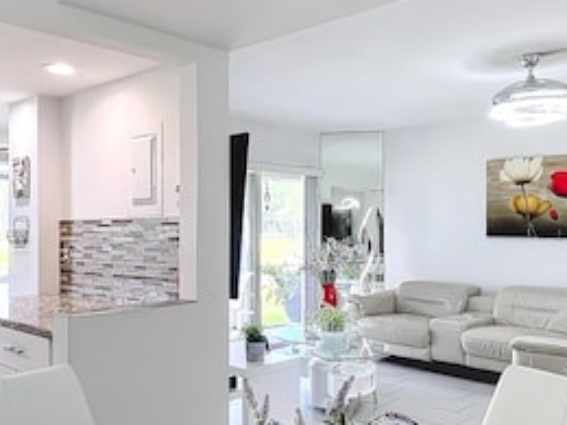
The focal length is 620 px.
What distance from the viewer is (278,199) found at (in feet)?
23.7

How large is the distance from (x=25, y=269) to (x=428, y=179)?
442 centimetres

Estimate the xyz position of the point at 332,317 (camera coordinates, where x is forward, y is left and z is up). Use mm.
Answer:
(4128, -327, -699)

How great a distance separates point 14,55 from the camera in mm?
3182

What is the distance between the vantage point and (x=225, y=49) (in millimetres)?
3069

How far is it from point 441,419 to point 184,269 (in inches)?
99.8

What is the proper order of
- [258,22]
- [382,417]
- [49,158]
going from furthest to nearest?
[49,158], [258,22], [382,417]

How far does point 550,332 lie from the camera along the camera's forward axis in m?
5.54

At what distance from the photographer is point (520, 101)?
3822 mm

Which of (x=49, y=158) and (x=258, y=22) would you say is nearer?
(x=258, y=22)

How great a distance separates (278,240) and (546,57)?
12.3 feet

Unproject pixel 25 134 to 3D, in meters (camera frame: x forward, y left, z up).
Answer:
(4.28, 1.79, 0.54)

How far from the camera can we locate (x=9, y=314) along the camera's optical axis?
310cm

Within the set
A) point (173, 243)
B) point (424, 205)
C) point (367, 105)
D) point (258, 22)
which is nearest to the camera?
point (258, 22)

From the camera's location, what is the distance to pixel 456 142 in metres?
6.74

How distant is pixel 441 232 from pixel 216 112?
14.5 feet

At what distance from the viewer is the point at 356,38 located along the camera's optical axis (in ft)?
12.4

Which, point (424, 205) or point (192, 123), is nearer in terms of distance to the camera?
point (192, 123)

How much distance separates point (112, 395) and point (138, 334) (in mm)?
275

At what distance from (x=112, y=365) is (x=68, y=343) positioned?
24cm

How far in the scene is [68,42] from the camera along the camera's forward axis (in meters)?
2.97

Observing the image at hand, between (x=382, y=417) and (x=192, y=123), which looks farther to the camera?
(x=192, y=123)

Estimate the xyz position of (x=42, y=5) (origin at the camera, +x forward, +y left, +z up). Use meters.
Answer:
(2.38, 0.93, 0.80)
